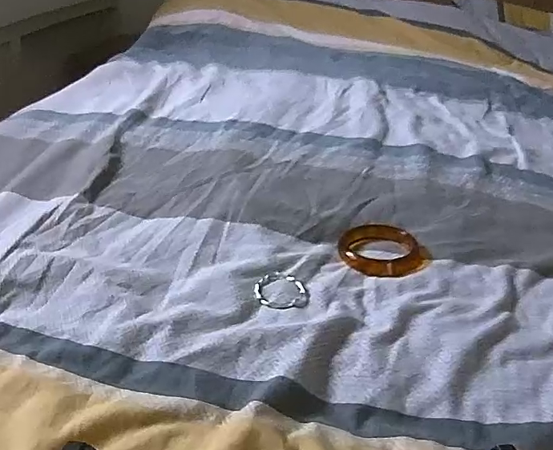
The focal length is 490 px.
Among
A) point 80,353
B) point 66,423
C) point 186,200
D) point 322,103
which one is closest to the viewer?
point 66,423

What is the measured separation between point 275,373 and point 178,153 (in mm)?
367

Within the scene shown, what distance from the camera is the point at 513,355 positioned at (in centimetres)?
33.0

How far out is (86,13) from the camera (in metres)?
1.745

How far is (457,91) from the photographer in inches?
37.77

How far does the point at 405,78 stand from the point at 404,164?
48.6 centimetres

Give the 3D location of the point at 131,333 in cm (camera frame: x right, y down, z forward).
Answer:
(-10.3, 7.4, 33.3)

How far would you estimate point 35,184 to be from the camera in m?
0.531

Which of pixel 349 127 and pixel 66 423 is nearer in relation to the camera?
pixel 66 423

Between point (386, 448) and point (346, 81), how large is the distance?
2.559ft

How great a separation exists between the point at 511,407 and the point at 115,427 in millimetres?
260

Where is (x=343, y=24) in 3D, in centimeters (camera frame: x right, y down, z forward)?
(18.5, -58.2, 133.3)

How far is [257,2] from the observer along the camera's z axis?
4.540 feet

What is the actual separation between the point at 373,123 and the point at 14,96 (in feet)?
4.237

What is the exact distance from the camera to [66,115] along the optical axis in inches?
29.10

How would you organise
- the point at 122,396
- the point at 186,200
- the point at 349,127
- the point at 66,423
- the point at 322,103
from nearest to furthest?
the point at 66,423 → the point at 122,396 → the point at 186,200 → the point at 349,127 → the point at 322,103

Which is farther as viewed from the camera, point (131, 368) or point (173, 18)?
point (173, 18)

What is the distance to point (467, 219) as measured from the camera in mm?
493

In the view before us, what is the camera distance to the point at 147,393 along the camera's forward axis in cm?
29.3

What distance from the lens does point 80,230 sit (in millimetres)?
446

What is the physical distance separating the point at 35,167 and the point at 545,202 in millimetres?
636

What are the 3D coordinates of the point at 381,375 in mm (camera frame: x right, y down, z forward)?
(71, 100, 315)

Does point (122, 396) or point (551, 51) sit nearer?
point (122, 396)
